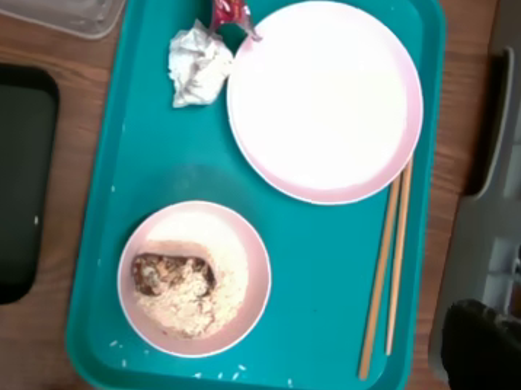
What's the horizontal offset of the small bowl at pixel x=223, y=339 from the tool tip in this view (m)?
Right 0.003 metres.

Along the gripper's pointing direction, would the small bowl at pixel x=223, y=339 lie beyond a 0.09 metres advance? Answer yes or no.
Yes.

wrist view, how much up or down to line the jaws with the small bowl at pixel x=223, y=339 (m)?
Down 0.234 metres.

